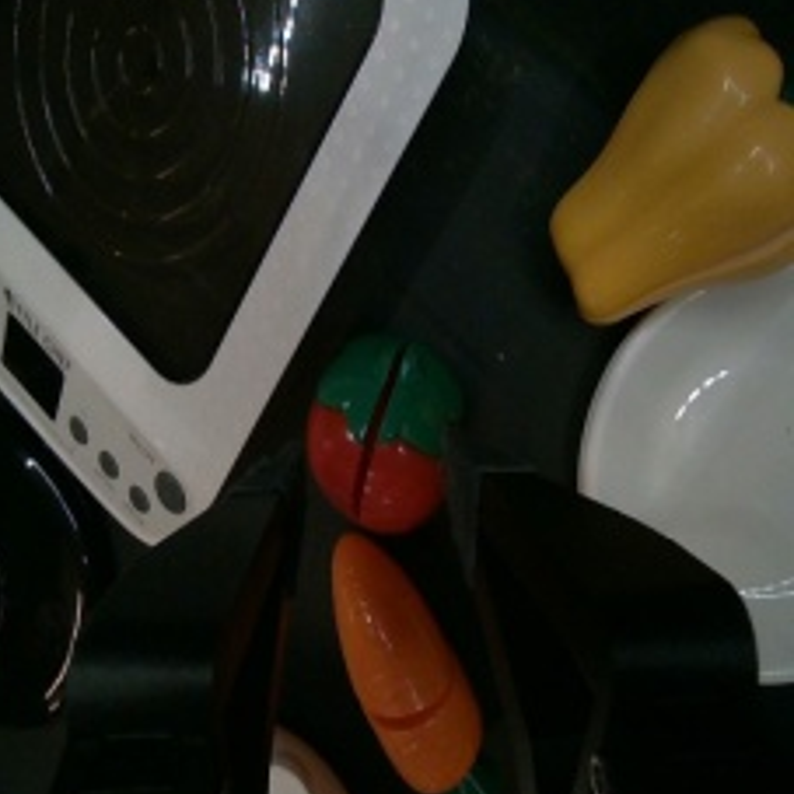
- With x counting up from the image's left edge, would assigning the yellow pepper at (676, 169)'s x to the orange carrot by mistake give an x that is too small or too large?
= too large
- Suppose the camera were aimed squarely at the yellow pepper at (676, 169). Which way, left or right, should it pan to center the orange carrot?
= left
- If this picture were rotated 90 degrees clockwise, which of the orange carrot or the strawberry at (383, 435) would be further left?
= the orange carrot
